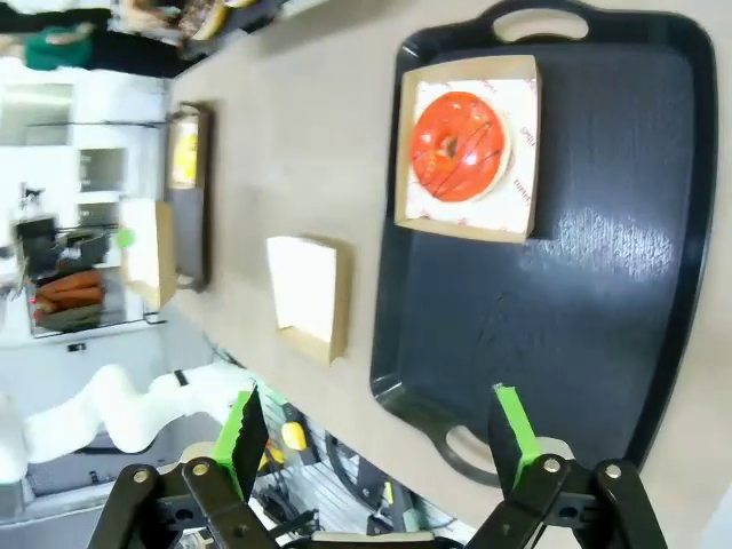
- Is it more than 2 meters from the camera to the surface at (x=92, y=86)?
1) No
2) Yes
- 2)
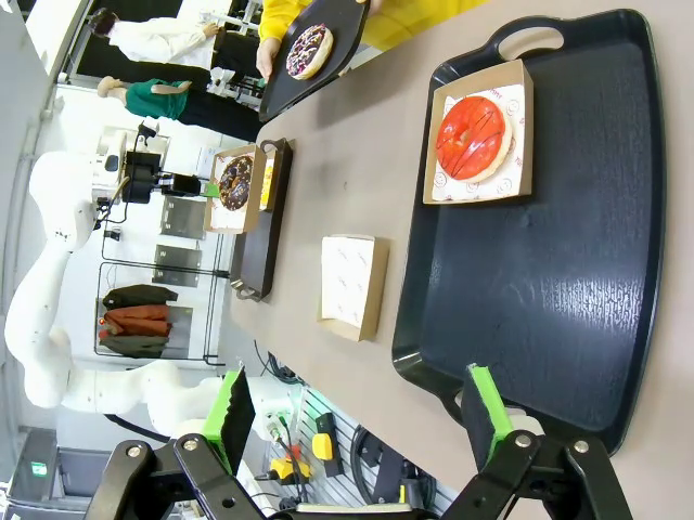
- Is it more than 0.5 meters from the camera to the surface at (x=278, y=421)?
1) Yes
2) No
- 1)
